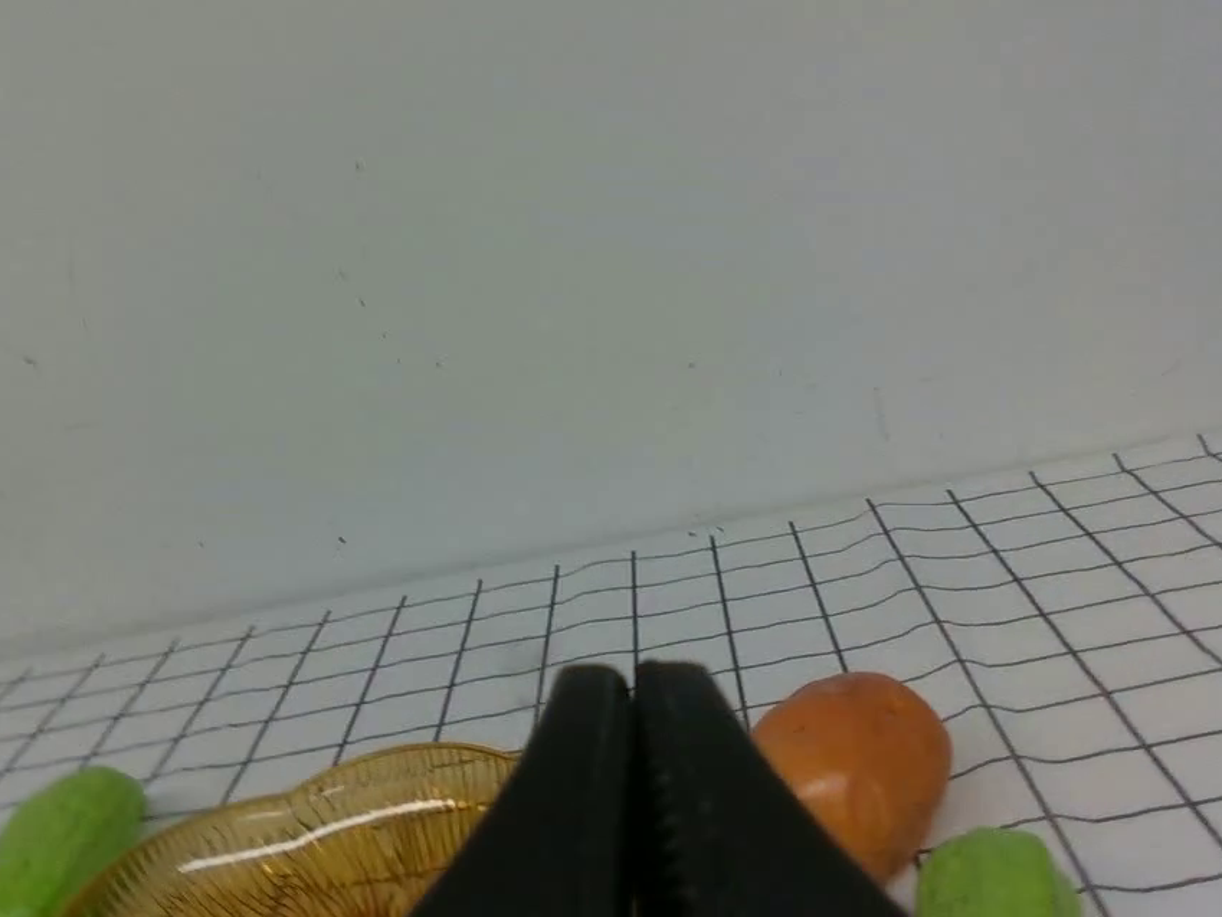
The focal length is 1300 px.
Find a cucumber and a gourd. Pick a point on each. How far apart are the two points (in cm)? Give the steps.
Cucumber: at (988, 871), depth ~ 37.0 cm
Gourd: at (854, 742), depth ~ 43.4 cm
Gap in the image plane ~ 3.2 cm
Depth gap = 43.4 - 37.0 = 6.4 cm
Distance = sqrt(gap in the image plane**2 + depth gap**2) = sqrt(3.2**2 + 6.4**2) = 7.2 cm
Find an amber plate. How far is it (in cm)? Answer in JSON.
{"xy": [328, 850], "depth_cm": 49.8}
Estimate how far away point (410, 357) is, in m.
0.78
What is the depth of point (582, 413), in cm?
79.7
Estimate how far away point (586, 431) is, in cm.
80.1
